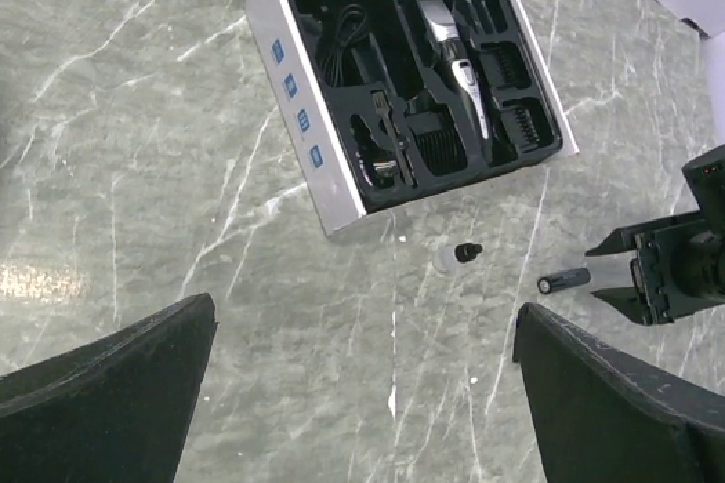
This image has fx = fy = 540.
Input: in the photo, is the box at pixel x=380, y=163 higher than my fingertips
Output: Yes.
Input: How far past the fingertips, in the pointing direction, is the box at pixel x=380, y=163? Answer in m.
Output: Estimated 0.235 m.
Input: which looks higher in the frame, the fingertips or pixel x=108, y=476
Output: In the frame, the fingertips appear higher than pixel x=108, y=476.
